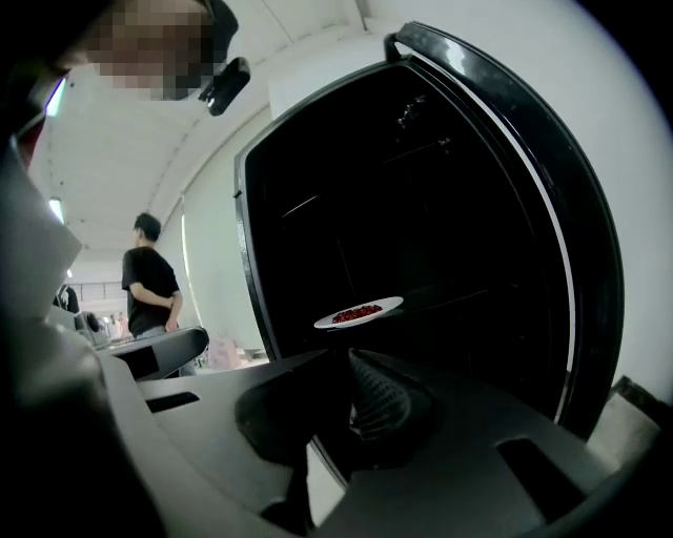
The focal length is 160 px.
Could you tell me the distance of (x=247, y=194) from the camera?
249mm

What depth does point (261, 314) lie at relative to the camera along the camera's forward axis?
0.223 meters

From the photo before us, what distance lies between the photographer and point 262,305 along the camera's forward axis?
0.222m

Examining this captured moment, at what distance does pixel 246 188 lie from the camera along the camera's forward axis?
0.822ft

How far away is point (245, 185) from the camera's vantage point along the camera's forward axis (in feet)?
0.825

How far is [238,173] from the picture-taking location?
264 millimetres

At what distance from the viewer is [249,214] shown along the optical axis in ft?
0.796
